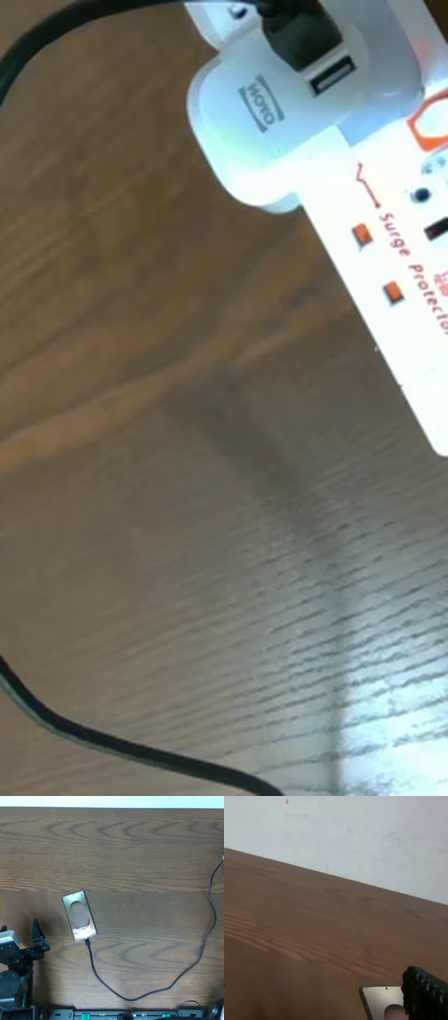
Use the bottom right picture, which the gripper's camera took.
How far ahead of your fingertips is the phone near <378, 999>, counting only the way the gripper faces, in cm?
12.3
For a straight-on approach to the phone near <378, 999>, what lateral and vertical repositioning does the gripper need first, in cm?
right by 8.7 / down by 16.5
